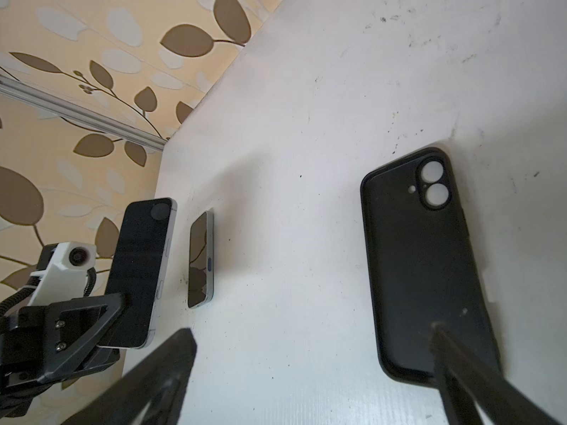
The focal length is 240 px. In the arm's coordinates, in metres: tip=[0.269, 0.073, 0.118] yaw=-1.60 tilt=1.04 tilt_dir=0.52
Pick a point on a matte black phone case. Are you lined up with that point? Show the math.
Matte black phone case: at (425, 284)
Where the gripper would land if it went straight down: (409, 324)
Gap right in the image ≈ 0.016 m
Gap up in the image ≈ 0.024 m
Image right, in the arm's axes = (cos(yaw), sin(yaw)) = (cos(-1.60), sin(-1.60)) = (-0.029, -1.000)
Image up, in the arm's axes = (-sin(yaw), cos(yaw)) = (1.000, -0.029)
Move = gap right × image right + gap up × image up = 0.016 × (-0.029, -1.000) + 0.024 × (1.000, -0.029) = (0.024, -0.017) m
New position = tip + move = (0.269, 0.073) + (0.024, -0.017) = (0.293, 0.056) m
Distance to move = √(0.024² + (-0.017)²) = 0.029 m
Lined up (within 0.02 m)? 0.029 ≥ 0.02, so no
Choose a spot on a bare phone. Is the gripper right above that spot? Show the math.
Bare phone: at (141, 254)
Where the gripper would land if it went straight down: (409, 324)
Gap right in the image ≈ -0.238 m
Gap up in the image ≈ 0.061 m
Image right, in the arm's axes = (cos(yaw), sin(yaw)) = (cos(-1.60), sin(-1.60)) = (-0.029, -1.000)
Image up, in the arm's axes = (-sin(yaw), cos(yaw)) = (1.000, -0.029)
Move = gap right × image right + gap up × image up = -0.238 × (-0.029, -1.000) + 0.061 × (1.000, -0.029) = (0.068, 0.236) m
New position = tip + move = (0.269, 0.073) + (0.068, 0.236) = (0.337, 0.309) m
Distance to move = √(0.068² + 0.236²) = 0.246 m
Lined up (within 0.02 m)? 0.246 ≥ 0.02, so no
